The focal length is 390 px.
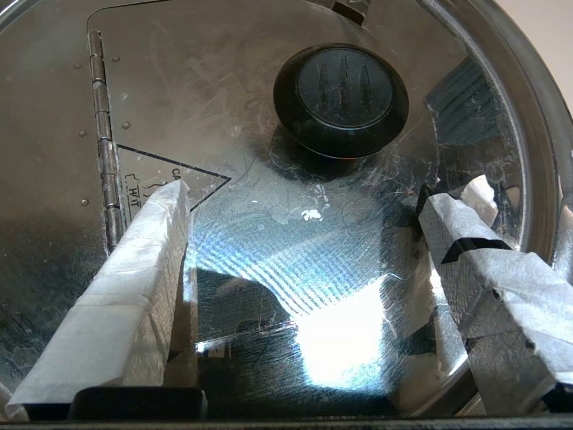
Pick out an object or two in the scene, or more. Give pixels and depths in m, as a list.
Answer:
- black knob (341,98): 0.112 m
- hinge (99,120): 0.098 m

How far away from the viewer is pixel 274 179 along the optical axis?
97mm

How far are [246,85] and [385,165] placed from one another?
0.044 meters

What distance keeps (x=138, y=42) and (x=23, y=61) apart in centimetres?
2.9

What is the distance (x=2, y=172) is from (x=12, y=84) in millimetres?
24

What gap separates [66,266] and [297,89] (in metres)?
0.076

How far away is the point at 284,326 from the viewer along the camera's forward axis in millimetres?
85

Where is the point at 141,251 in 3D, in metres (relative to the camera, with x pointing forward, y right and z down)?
(0.066, -0.025, 0.006)

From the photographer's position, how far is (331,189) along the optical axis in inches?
3.77

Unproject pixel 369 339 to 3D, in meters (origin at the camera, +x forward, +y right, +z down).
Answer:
(0.087, 0.019, 0.028)

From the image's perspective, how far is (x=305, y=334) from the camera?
85 millimetres

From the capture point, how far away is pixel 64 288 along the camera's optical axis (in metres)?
0.084

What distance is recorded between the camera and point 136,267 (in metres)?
0.062

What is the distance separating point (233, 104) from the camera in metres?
0.103

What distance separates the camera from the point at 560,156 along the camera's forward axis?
0.095 metres
